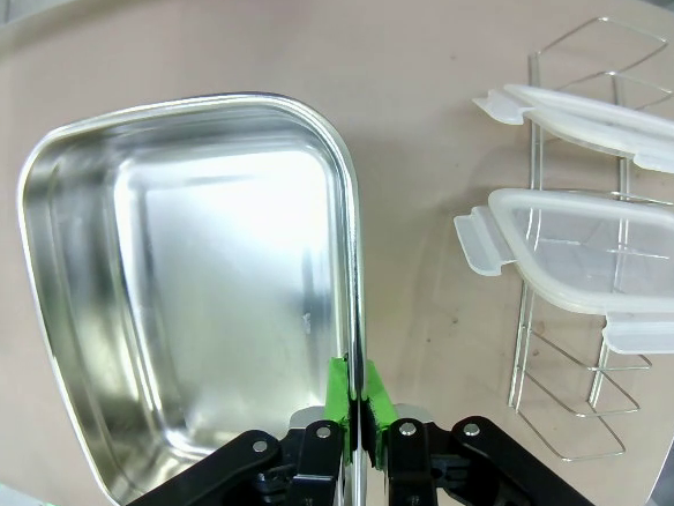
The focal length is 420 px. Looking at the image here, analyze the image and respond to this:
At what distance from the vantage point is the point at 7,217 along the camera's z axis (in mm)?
339

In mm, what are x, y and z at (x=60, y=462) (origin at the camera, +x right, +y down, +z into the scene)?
(-329, 250, 379)

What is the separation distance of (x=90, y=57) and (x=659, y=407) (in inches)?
25.96

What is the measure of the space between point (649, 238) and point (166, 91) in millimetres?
440

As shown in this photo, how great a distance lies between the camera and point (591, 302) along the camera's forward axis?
16.6 cm

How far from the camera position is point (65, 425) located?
37.0 cm

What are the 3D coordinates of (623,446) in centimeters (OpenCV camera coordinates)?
(30.0, 20.0, 33.1)

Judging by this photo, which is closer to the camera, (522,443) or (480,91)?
(480,91)

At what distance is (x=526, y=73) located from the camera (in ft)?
0.97

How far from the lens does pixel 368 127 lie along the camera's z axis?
31.0cm

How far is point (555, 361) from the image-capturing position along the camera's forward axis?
32.4 cm

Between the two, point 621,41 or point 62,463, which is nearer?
point 621,41

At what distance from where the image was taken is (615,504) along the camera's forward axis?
0.34m

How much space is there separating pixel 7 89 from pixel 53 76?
7.2 centimetres

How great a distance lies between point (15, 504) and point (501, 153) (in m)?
0.92

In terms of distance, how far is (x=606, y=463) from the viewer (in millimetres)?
335
